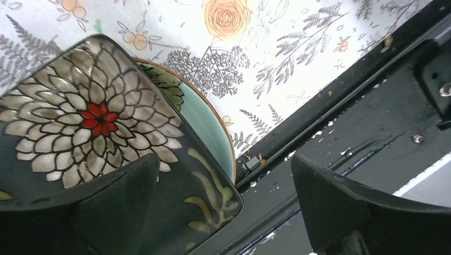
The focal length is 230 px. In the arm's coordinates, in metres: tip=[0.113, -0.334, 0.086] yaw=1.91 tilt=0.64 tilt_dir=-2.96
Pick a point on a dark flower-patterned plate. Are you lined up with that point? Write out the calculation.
Dark flower-patterned plate: at (90, 117)
Spot straight below the gripper: (217, 138)
Error right in the picture: about -0.103 m
Error up in the picture: about 0.020 m
Picture right, in the arm's axes = (cos(yaw), sin(yaw)) = (cos(1.91), sin(1.91)) = (-0.333, 0.943)
Picture up, in the arm's axes = (-sin(yaw), cos(yaw)) = (-0.943, -0.333)
Move = error right * picture right + error up * picture up = -0.103 * (-0.333, 0.943) + 0.020 * (-0.943, -0.333) = (0.015, -0.104) m
Goal = tip + move = (0.113, -0.334) + (0.015, -0.104) = (0.128, -0.438) m
Length of the move = sqrt(0.015^2 + (-0.104)^2) = 0.105 m
Lined up (within 0.02 m)? 0.105 >= 0.02, so no
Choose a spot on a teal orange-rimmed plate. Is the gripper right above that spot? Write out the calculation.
Teal orange-rimmed plate: at (208, 123)
Spot straight below the gripper: (217, 138)
Error right in the picture: about -0.007 m
Error up in the picture: about 0.012 m
Picture right, in the arm's axes = (cos(yaw), sin(yaw)) = (cos(1.91), sin(1.91)) = (-0.333, 0.943)
Picture up, in the arm's axes = (-sin(yaw), cos(yaw)) = (-0.943, -0.333)
Move = error right * picture right + error up * picture up = -0.007 * (-0.333, 0.943) + 0.012 * (-0.943, -0.333) = (-0.009, -0.011) m
Goal = tip + move = (0.113, -0.334) + (-0.009, -0.011) = (0.104, -0.345) m
Length of the move = sqrt((-0.009)^2 + (-0.011)^2) = 0.014 m
Lined up (within 0.02 m)? 0.014 < 0.02, so yes
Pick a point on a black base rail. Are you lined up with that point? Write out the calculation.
Black base rail: at (345, 122)
Spot straight below the gripper: (217, 138)
Error right in the picture: about 0.132 m
Error up in the picture: about 0.005 m
Picture right, in the arm's axes = (cos(yaw), sin(yaw)) = (cos(1.91), sin(1.91)) = (-0.333, 0.943)
Picture up, in the arm's axes = (-sin(yaw), cos(yaw)) = (-0.943, -0.333)
Move = error right * picture right + error up * picture up = 0.132 * (-0.333, 0.943) + 0.005 * (-0.943, -0.333) = (-0.049, 0.123) m
Goal = tip + move = (0.113, -0.334) + (-0.049, 0.123) = (0.064, -0.211) m
Length of the move = sqrt((-0.049)^2 + 0.123^2) = 0.132 m
Lined up (within 0.02 m)? 0.132 >= 0.02, so no
